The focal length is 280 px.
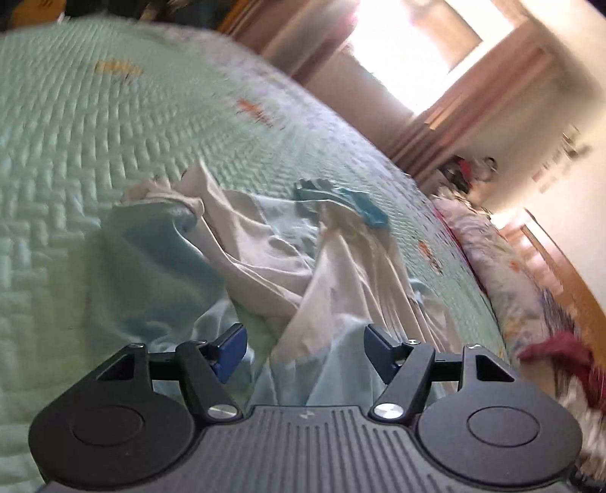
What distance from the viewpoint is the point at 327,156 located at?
680 millimetres

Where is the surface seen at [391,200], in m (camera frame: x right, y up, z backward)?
(0.272, 0.200, -0.867)

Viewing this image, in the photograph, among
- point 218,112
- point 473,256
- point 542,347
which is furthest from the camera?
point 473,256

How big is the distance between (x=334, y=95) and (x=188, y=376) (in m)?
2.455

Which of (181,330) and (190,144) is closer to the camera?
(181,330)

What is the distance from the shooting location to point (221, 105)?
1.519 feet

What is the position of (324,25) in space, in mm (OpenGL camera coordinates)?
(134, 1797, -1587)

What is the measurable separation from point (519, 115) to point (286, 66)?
2.201 metres

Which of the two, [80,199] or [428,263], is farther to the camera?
[428,263]

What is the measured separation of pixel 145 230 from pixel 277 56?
7.220ft

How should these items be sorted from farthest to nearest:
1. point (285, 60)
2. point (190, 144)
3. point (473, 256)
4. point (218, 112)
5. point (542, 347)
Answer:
point (285, 60), point (473, 256), point (542, 347), point (218, 112), point (190, 144)

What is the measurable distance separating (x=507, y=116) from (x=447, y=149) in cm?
78.3

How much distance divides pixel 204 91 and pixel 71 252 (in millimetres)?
453

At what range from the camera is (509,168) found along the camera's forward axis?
1.982m

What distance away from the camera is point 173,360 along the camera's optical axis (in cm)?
8.8

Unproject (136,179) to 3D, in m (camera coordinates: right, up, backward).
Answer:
(-0.163, 0.080, -0.227)

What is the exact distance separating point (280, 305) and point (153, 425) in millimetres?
184

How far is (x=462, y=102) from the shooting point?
188.2 cm

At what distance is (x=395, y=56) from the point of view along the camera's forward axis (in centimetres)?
212.1

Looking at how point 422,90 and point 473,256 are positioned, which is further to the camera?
point 422,90

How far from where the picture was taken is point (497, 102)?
1.775 meters

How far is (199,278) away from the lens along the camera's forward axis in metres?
0.187

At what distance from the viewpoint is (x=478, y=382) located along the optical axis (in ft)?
0.214
